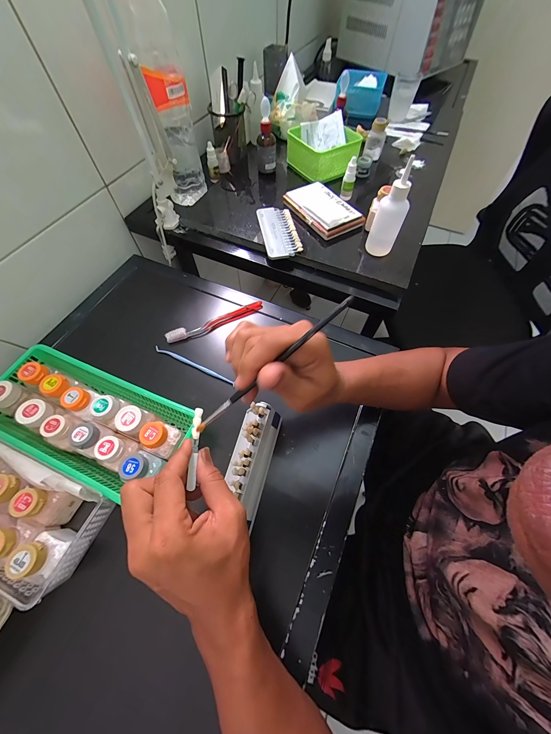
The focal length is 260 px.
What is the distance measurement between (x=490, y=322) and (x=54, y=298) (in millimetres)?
1265

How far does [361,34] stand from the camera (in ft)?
3.301

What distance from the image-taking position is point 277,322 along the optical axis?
502 mm

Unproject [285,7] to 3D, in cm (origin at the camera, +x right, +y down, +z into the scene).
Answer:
(3.1, -108.9, 79.0)

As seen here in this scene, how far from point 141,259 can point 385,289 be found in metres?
0.520

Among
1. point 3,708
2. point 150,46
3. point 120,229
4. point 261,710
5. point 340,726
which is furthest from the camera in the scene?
point 120,229

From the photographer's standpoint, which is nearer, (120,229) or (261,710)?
(261,710)

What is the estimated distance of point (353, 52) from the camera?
112.1cm

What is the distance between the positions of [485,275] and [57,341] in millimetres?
1266

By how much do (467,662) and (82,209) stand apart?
867mm

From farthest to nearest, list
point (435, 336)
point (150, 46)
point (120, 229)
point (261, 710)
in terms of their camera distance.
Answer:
point (435, 336) → point (120, 229) → point (150, 46) → point (261, 710)

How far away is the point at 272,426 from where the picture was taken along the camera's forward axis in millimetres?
381

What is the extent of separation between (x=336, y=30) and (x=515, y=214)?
3.586 feet

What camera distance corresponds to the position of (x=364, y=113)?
2.608 feet

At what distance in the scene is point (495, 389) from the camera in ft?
0.984

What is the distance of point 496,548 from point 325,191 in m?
0.644

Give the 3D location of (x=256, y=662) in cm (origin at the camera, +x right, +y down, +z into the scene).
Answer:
(-1.5, 23.7, 20.8)

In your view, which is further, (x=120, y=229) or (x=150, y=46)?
(x=120, y=229)

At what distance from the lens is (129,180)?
54.4cm

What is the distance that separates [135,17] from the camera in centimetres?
38.8

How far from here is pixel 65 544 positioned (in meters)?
0.296

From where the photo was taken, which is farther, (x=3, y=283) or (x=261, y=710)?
(x=3, y=283)

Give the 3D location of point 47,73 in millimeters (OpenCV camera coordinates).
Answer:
(-343, -441, 392)
